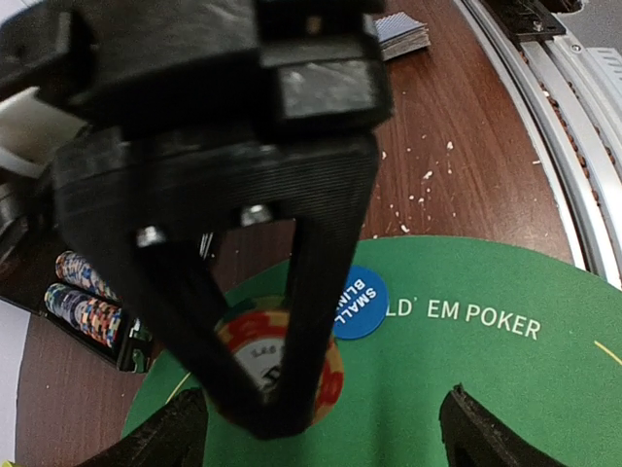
What's the difference between how far the spot at pixel (367, 379) is and how far the spot at pixel (164, 258) is from the camera? A rough figure will do. -> 5 inches
Estimate the true distance between the spot at pixel (367, 379) and the spot at pixel (227, 161). A rough figure will do. -> 7 inches
Where along the depth axis is the spot at pixel (479, 52), counting from the camera? A rough figure will do. -> 10 inches
Say whether the spot at pixel (291, 419) sits closer to the lens than the spot at pixel (227, 161) does. -> Nope
What depth would a depth sensor at the camera report for the spot at pixel (466, 173)? A rough figure will do. -> 9 inches
